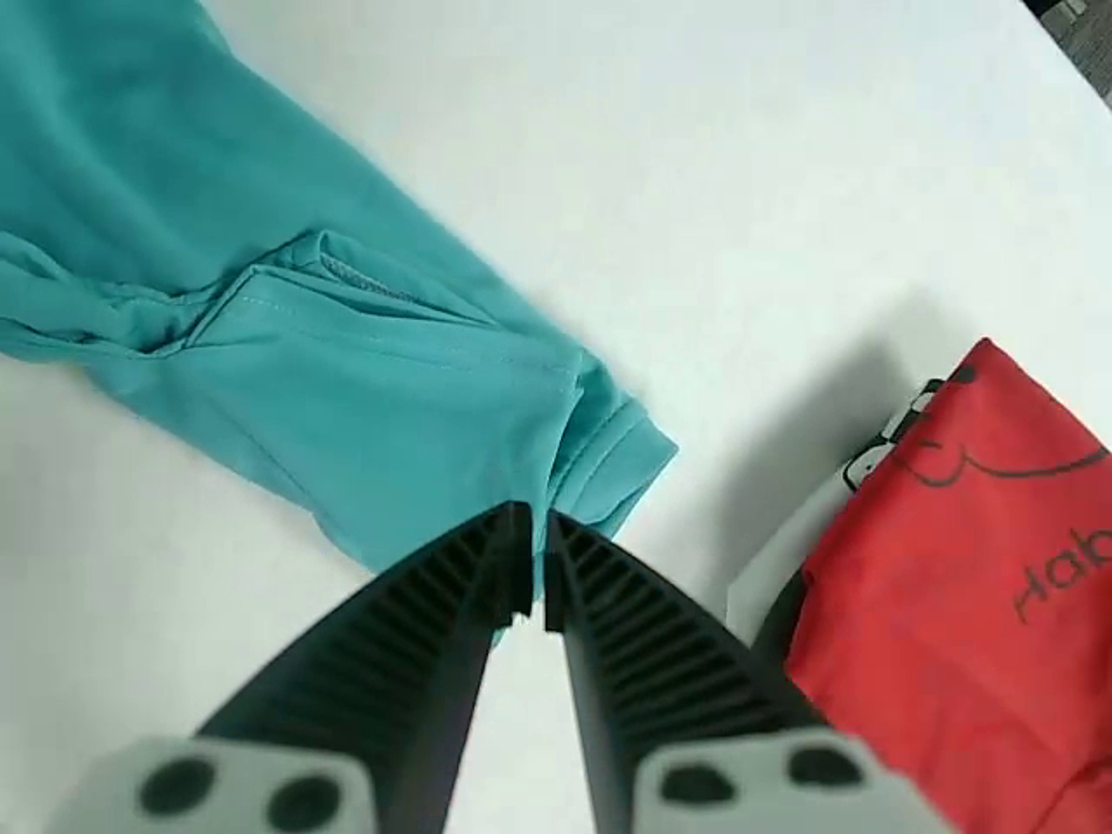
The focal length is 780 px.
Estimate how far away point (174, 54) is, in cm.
26.3
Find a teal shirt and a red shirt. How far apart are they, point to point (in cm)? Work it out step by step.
Teal shirt: pixel (263, 311), depth ≈ 26.8 cm
Red shirt: pixel (973, 589), depth ≈ 26.9 cm
Difference in the image plane ≈ 26.1 cm
Depth difference = 26.9 - 26.8 = 0.1 cm
Total distance = √(difference in the image plane² + depth difference²) = √(26.1² + 0.1²) = 26.1 cm
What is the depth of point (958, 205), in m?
0.326
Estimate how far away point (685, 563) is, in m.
0.307
